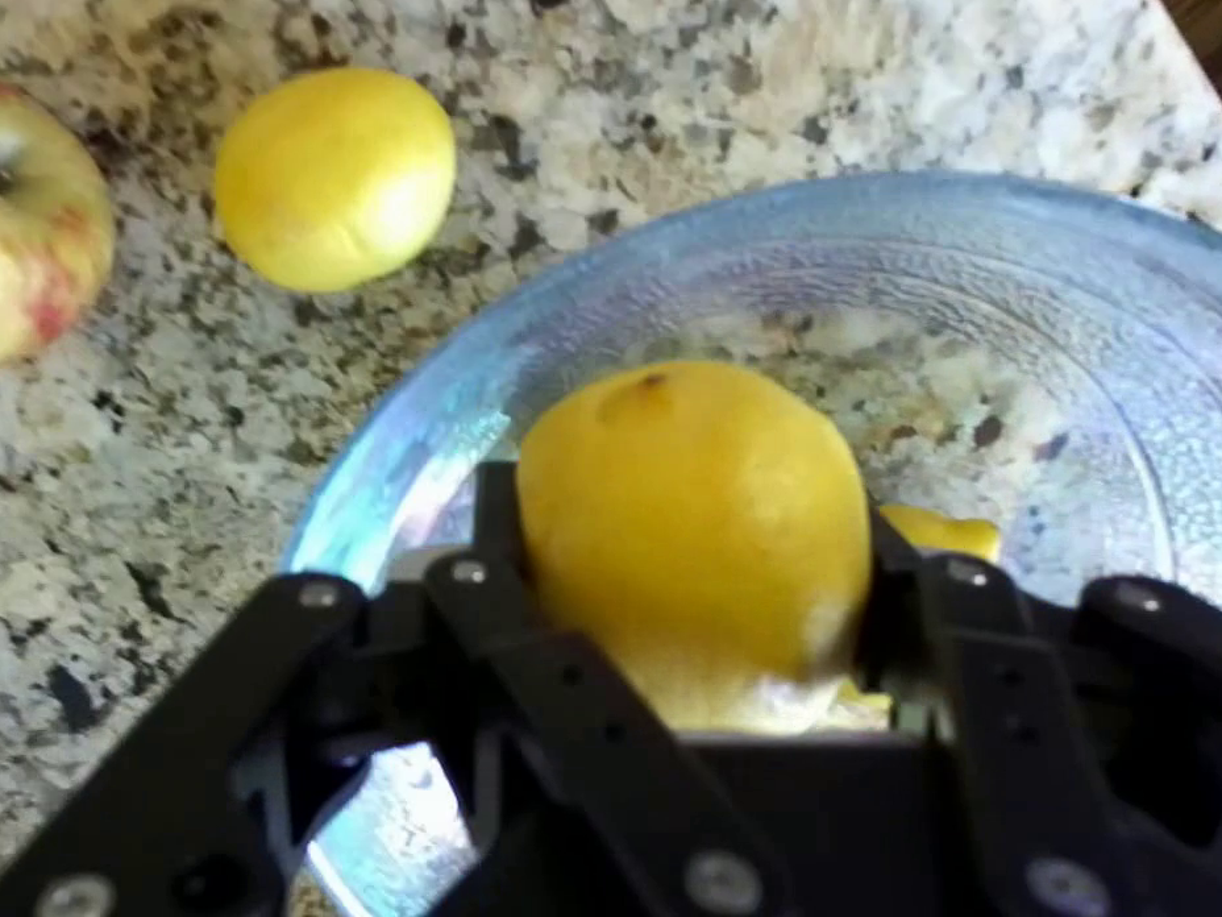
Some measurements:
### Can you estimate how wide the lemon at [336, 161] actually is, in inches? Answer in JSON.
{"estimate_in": 2.5}

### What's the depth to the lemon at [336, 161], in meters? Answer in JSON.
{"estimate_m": 0.248}

